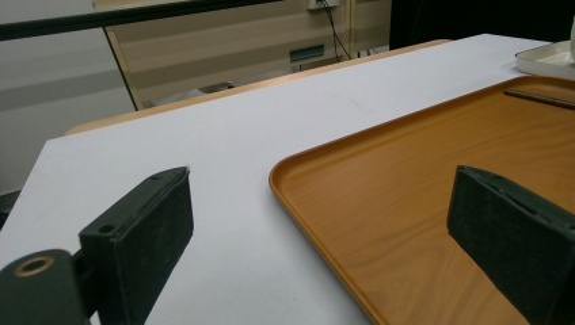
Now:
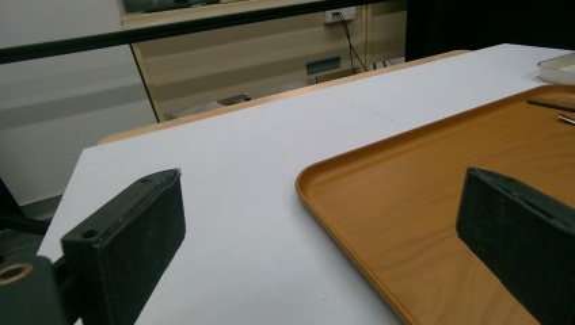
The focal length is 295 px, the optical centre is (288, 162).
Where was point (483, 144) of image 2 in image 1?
[460, 135]
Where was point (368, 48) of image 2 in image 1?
[352, 35]
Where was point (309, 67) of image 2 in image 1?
[293, 54]
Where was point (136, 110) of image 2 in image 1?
[112, 98]
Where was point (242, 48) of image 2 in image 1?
[223, 33]
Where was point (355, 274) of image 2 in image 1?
[327, 272]
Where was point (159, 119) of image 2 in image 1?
[137, 107]
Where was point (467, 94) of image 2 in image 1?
[446, 84]
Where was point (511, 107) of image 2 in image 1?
[489, 98]
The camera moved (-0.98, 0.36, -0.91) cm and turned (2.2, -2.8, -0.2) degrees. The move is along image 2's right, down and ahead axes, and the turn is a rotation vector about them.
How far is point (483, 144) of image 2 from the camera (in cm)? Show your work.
Same point in image 1: (460, 135)
Lens distortion: small
Corrected for the turn = (460, 135) rotated by (-2.2, 2.8, 0.2) degrees = (479, 146)
Disparity in x = 479 - 483 = -4 px, too small to triangulate
Depth ~ 28.0 cm
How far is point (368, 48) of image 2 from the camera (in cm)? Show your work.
Same point in image 1: (352, 35)
Lens distortion: small
Corrected for the turn = (352, 35) rotated by (-2.2, 2.8, 0.2) degrees = (367, 47)
Disparity in x = 367 - 368 = -1 px, too small to triangulate
Depth ~ 159.9 cm
